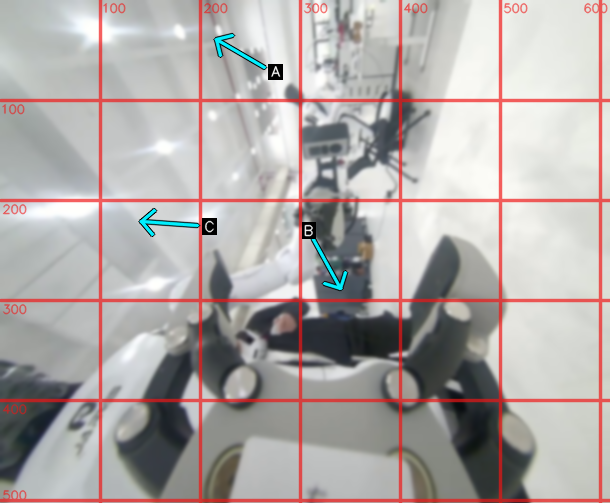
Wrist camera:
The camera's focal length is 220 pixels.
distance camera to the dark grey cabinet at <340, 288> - 15.6 feet
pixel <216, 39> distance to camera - 16.8 feet
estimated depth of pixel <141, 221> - 12.0 feet
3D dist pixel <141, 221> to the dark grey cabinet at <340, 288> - 13.0 feet
